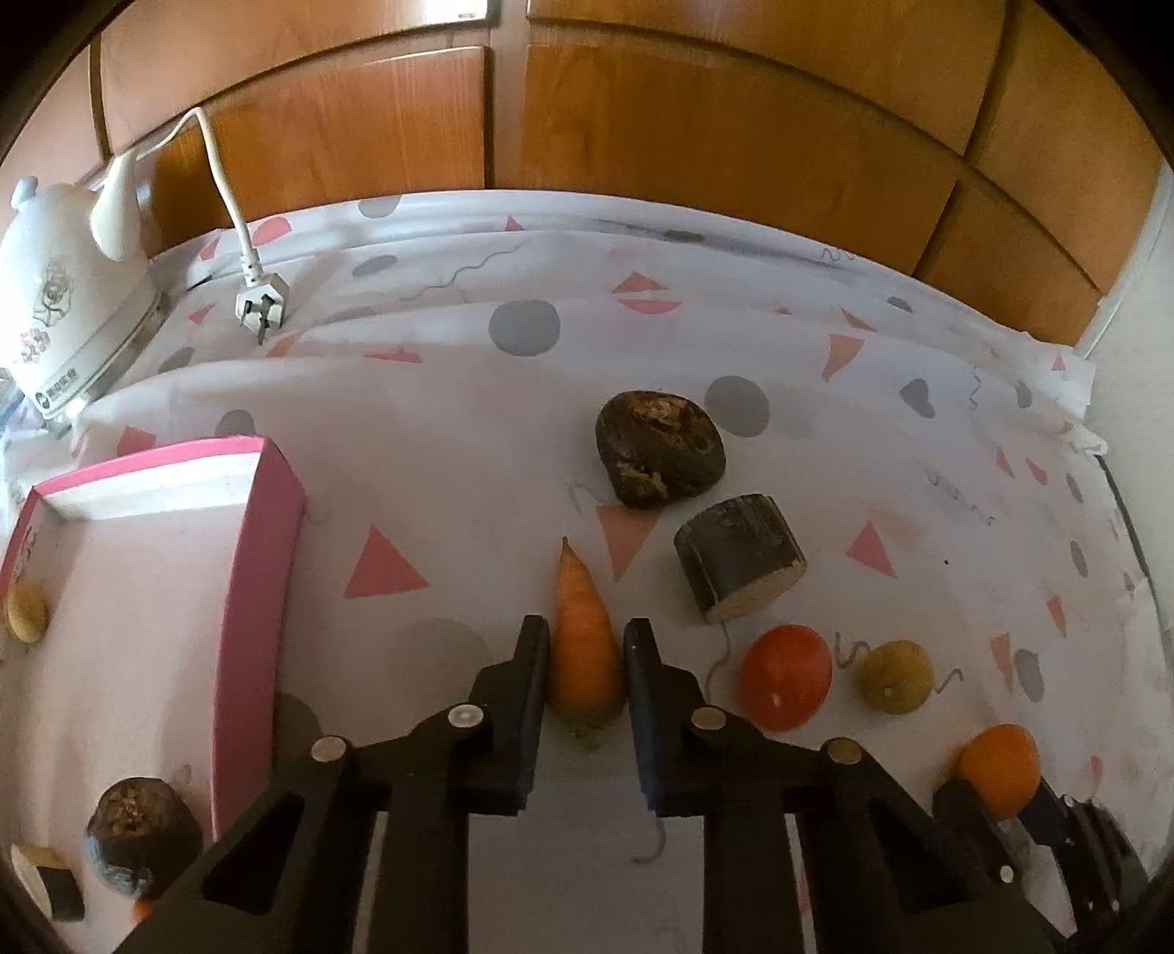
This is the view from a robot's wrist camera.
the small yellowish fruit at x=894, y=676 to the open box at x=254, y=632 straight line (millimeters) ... 187
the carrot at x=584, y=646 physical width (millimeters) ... 17
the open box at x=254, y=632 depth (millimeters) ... 94
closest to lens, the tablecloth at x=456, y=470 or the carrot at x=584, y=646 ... carrot
